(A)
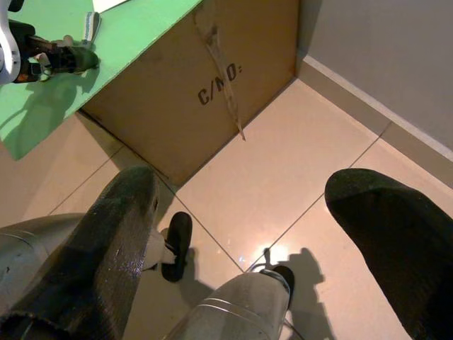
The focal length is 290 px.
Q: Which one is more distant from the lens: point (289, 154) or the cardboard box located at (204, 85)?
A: Point (289, 154).
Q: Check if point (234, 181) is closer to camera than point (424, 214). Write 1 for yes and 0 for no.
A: 0
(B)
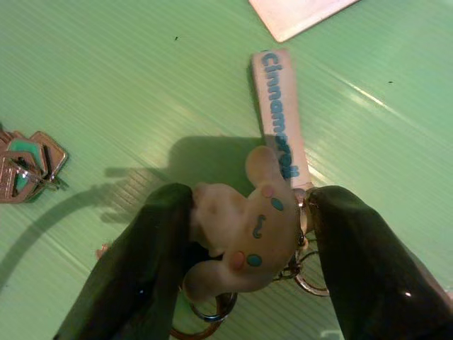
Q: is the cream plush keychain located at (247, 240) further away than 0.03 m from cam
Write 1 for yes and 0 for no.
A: 1
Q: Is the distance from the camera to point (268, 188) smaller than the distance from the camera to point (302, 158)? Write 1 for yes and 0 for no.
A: 1
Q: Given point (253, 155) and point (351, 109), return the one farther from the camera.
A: Point (351, 109).
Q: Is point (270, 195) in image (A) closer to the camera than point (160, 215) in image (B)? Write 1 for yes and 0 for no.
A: 0
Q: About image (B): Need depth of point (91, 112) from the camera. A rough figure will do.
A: 0.13 m.
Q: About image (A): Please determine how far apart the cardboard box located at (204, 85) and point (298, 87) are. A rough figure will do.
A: 0.39 m.
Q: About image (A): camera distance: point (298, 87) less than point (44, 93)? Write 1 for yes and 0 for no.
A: 0
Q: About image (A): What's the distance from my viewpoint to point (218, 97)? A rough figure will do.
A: 0.61 m.
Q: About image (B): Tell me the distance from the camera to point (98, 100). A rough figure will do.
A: 0.13 m.
